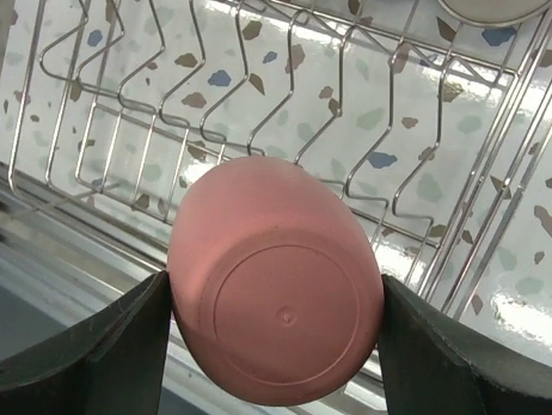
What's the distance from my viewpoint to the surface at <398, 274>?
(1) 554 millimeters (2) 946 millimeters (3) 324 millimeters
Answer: (3)
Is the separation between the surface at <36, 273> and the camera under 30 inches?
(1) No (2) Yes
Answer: (2)
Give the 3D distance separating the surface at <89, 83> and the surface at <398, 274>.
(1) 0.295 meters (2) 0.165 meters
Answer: (1)
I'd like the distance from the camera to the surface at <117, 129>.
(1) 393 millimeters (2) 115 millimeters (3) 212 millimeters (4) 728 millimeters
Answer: (1)
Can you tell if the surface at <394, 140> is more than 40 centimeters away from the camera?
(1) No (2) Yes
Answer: (1)
